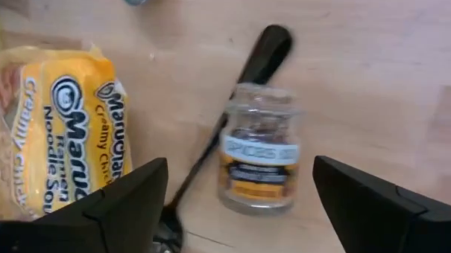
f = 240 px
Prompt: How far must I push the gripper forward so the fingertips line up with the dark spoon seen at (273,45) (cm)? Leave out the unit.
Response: 4.3

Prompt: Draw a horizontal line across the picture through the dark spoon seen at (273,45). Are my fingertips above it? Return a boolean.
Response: False

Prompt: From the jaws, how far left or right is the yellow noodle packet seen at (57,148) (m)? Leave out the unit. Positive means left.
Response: 0.101

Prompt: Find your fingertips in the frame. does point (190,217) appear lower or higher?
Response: Lower

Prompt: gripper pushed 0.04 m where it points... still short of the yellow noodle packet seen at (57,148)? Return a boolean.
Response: False

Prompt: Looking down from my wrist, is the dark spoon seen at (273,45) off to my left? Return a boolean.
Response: False

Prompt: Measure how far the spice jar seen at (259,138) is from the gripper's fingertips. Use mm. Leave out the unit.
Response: 15

